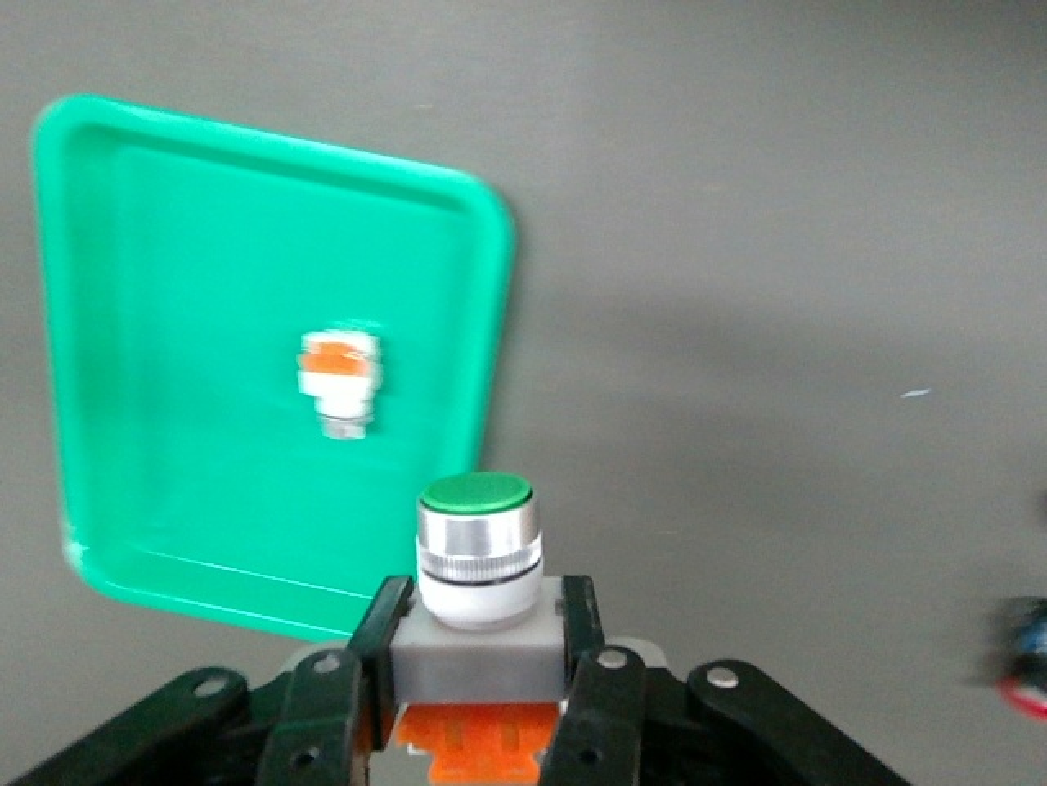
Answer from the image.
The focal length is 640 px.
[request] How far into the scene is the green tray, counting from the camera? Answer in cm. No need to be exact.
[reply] 38
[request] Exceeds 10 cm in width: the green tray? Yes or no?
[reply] yes
